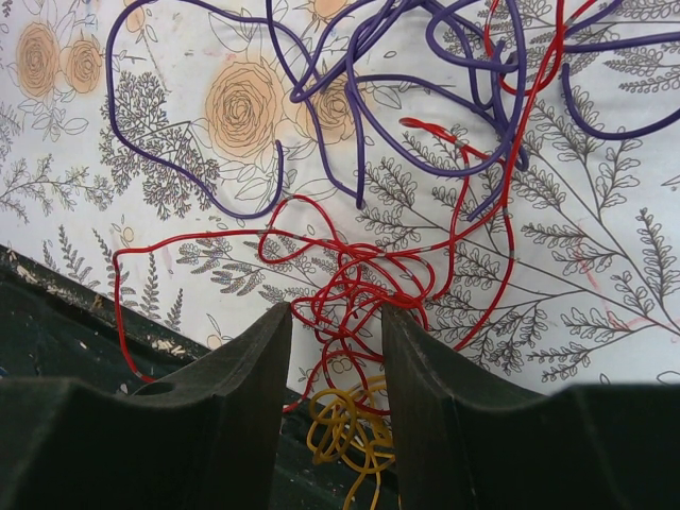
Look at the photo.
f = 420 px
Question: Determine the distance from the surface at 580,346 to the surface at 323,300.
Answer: Somewhere around 8.9cm.

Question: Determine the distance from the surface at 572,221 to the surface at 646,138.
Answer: Somewhere around 2.9cm.

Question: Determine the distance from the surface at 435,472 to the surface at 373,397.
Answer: Somewhere around 9.2cm.

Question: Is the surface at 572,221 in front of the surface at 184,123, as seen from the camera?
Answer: yep

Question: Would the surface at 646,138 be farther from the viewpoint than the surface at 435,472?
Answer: yep

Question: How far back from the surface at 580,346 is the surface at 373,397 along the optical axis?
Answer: Something like 3.3cm.

